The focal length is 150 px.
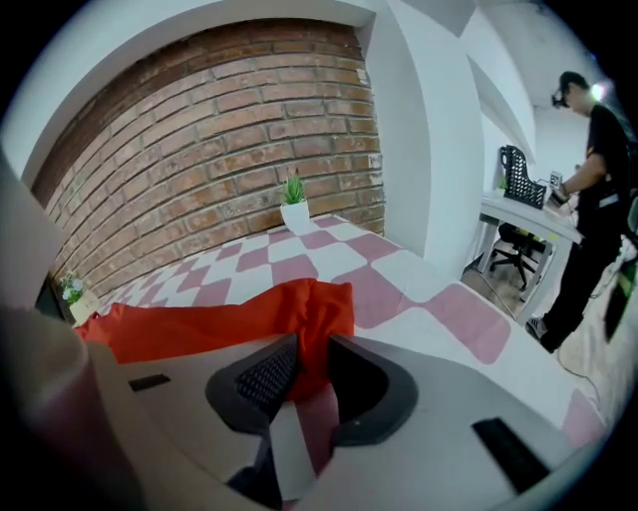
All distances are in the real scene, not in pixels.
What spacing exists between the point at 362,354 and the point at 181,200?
20.63 inches

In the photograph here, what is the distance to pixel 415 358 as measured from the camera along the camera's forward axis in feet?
0.198

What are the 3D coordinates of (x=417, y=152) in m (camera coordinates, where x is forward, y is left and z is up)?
(0.312, -0.277, 0.296)

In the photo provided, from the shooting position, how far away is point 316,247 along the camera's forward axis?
0.908 ft

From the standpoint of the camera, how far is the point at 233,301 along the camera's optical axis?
0.182 m

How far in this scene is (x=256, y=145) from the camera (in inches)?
13.02

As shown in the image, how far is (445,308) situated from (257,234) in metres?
0.445

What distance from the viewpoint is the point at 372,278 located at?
6.87 inches

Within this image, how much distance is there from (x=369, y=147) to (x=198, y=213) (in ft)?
1.870

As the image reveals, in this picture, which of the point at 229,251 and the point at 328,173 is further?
the point at 328,173

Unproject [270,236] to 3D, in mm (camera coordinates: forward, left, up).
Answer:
(382, 118, 64)

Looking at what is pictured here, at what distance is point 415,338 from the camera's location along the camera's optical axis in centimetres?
10.2

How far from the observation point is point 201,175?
1.040 feet

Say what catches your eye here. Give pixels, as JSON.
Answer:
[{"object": "bunched sleeve cuff", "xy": [317, 304]}, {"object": "person", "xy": [597, 191]}]

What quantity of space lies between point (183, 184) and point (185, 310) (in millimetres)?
374

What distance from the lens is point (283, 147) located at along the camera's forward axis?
35.4cm

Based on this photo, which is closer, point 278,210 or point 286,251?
point 286,251

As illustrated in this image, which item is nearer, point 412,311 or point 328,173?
point 412,311
